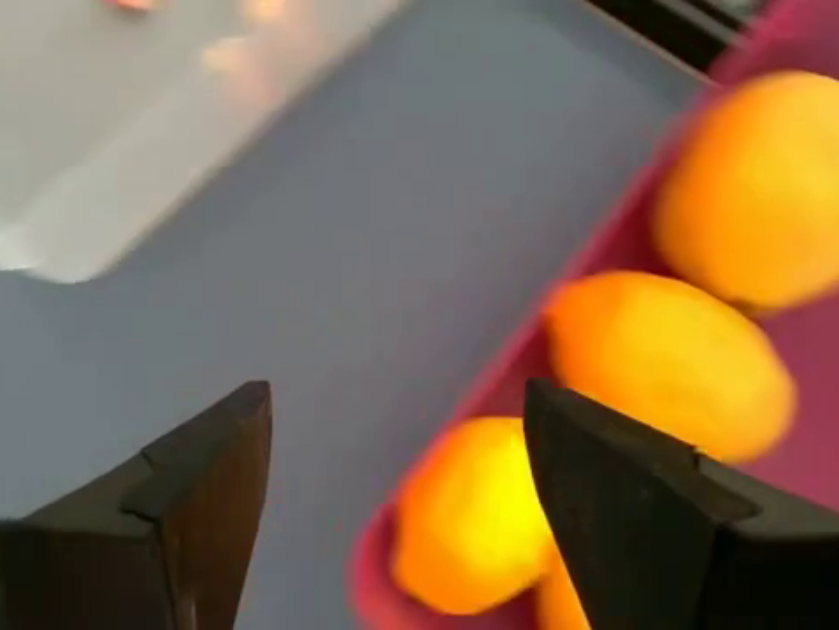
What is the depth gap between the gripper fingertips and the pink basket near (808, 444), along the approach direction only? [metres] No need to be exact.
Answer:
0.09 m
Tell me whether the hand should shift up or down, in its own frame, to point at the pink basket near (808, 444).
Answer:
down
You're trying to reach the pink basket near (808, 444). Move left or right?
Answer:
right
